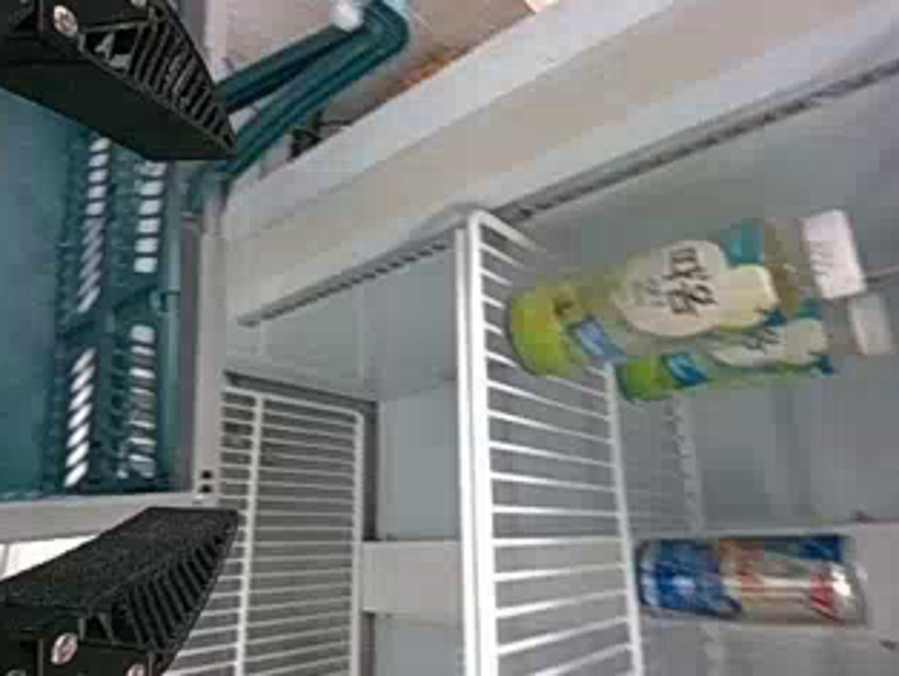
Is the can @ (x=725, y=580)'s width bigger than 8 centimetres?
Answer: No
